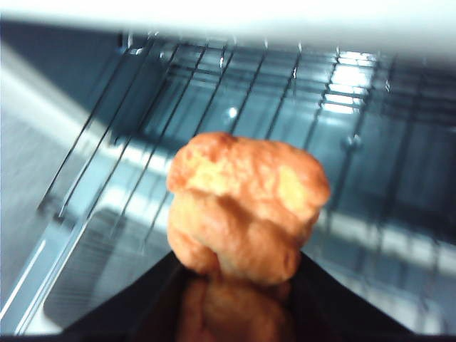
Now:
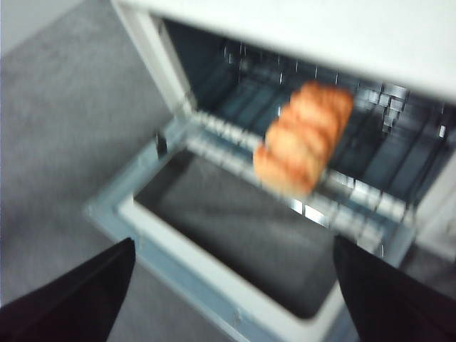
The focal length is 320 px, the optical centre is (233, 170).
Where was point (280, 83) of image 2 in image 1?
[221, 68]
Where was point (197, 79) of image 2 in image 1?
[91, 97]
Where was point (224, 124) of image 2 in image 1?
[153, 153]
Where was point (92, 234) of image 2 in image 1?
out of view
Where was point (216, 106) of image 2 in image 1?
[143, 123]
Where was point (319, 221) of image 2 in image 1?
hidden
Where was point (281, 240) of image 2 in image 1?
hidden
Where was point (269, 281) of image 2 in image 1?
out of view
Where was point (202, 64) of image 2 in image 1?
[93, 72]
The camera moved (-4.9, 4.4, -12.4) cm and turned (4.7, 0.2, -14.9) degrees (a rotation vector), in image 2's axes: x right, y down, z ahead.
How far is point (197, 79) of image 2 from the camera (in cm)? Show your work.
In image 1: (91, 97)
Lens distortion: small
Without the rotation = (91, 97) rotated by (-4.7, -0.2, 14.9) degrees = (112, 90)
Parallax in x = 112 - 197 = -85 px
Pixels from centre = 112 - 233 = -121 px
Depth = (focal length * move right - pixels from centre * move ahead) / parallax = (320 * (-4.9) - (-121) * (-12.4)) / (-85) = (-1568 - 1500.4) / (-85) = -3068.4 / (-85) = 36.1 cm
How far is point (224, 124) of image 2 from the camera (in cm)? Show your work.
In image 1: (153, 153)
Lens distortion: small
Without the rotation = (153, 153) rotated by (-4.7, -0.2, 14.9) degrees = (156, 159)
Parallax in x = 156 - 224 = -68 px
Pixels from centre = 156 - 233 = -77 px
Depth = (focal length * move right - pixels from centre * move ahead) / parallax = (320 * (-4.9) - (-77) * (-12.4)) / (-68) = (-1568 - 954.8) / (-68) = -2522.8 / (-68) = 37.1 cm
